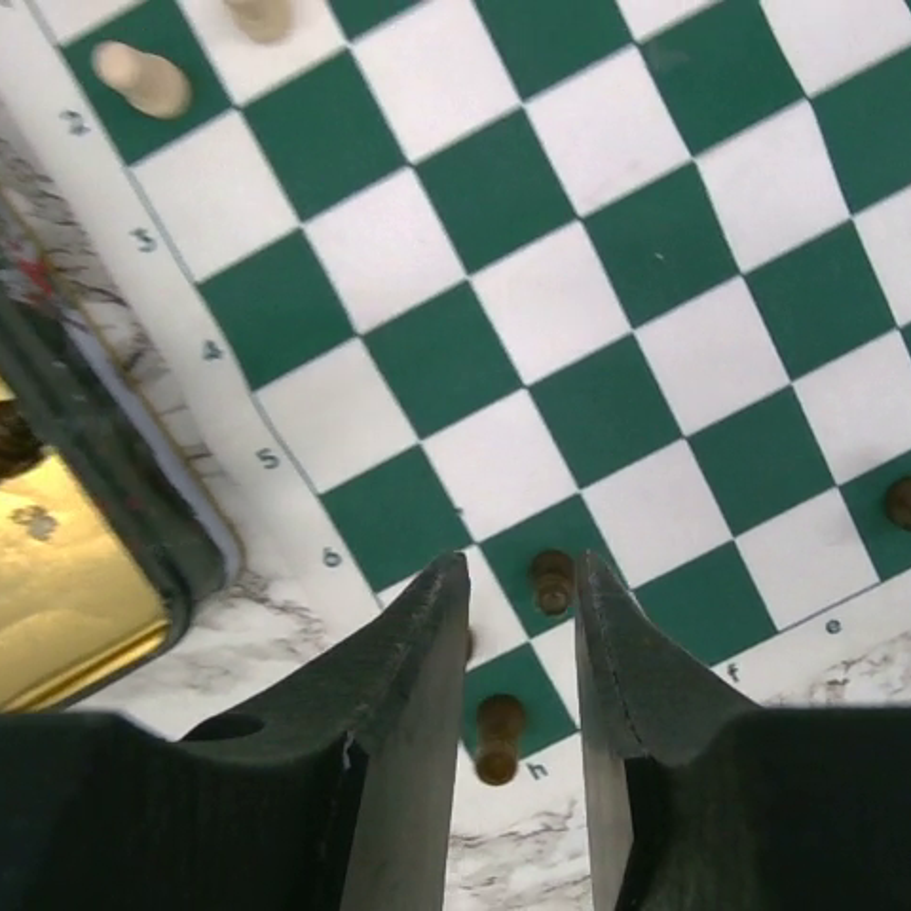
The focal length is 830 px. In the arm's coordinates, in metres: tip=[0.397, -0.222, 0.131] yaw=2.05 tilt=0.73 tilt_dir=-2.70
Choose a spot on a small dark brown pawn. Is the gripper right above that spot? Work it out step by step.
Small dark brown pawn: pixel (500, 716)
Spot straight below the gripper: (520, 473)
Gap right in the image ≈ -0.007 m
Gap up in the image ≈ -0.079 m
Image right, in the arm's axes = (cos(yaw), sin(yaw)) = (cos(2.05), sin(2.05)) = (-0.461, 0.887)
Image up, in the arm's axes = (-sin(yaw), cos(yaw)) = (-0.887, -0.461)
Move = gap right × image right + gap up × image up = -0.007 × (-0.461, 0.887) + (-0.079) × (-0.887, -0.461) = (0.073, 0.030) m
Target = tip + move = (0.397, -0.222) + (0.073, 0.030) = (0.470, -0.192) m
Length of the move = √(0.073² + 0.030²) = 0.079 m
Lined up (within 0.02 m)? 0.079 ≥ 0.02, so no
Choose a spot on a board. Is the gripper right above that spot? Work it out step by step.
Board: pixel (604, 274)
Spot straight below the gripper: (520, 473)
Gap right in the image ≈ 0.025 m
Gap up in the image ≈ 0.061 m
Image right, in the arm's axes = (cos(yaw), sin(yaw)) = (cos(2.05), sin(2.05)) = (-0.461, 0.887)
Image up, in the arm's axes = (-sin(yaw), cos(yaw)) = (-0.887, -0.461)
Move = gap right × image right + gap up × image up = 0.025 × (-0.461, 0.887) + 0.061 × (-0.887, -0.461) = (-0.066, -0.006) m
Target = tip + move = (0.397, -0.222) + (-0.066, -0.006) = (0.331, -0.228) m
Length of the move = √((-0.066)² + (-0.006)²) = 0.066 m
Lined up (within 0.02 m)? 0.066 ≥ 0.02, so no
